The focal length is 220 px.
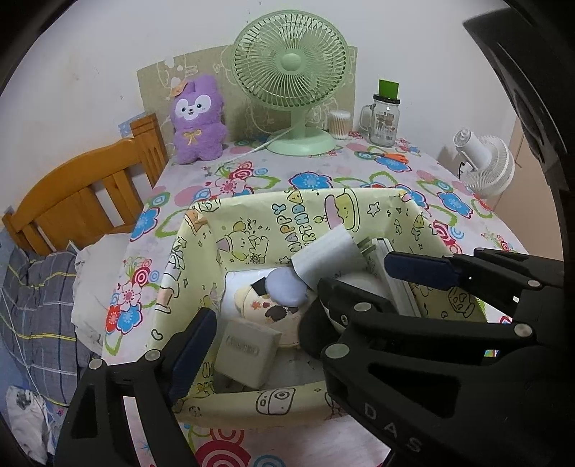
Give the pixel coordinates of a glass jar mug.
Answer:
[383,119]

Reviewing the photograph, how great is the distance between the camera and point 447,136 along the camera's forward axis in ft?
2.123

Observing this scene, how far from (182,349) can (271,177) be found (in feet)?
1.180

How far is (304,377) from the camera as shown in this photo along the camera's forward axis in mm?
162

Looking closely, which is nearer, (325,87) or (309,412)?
(309,412)

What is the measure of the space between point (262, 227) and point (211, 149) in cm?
37.5

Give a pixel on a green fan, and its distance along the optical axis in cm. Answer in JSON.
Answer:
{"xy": [291, 72], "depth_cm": 28.7}

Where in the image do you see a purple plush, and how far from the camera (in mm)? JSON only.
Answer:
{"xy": [198, 119], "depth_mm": 402}

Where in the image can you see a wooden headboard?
[90,187]

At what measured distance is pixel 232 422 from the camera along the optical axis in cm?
7.2

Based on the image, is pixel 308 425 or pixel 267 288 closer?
pixel 308 425

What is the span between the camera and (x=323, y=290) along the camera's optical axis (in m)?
0.121

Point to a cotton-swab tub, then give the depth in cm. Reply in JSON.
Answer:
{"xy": [340, 124], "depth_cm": 50.9}

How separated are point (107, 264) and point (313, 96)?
0.528 m

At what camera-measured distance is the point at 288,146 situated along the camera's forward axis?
0.458m

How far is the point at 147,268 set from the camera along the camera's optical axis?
25.2 cm

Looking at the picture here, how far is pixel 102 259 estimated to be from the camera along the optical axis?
0.351 m

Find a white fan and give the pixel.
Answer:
(485, 165)

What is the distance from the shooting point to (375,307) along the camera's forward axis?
3.28 inches

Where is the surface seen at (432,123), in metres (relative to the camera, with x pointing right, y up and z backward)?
(0.540, 0.484, -0.601)

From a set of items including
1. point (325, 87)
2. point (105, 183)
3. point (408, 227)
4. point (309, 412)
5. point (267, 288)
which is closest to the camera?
point (309, 412)

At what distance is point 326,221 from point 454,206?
317 mm

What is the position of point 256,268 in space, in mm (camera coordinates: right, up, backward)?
(-34, -17, -225)
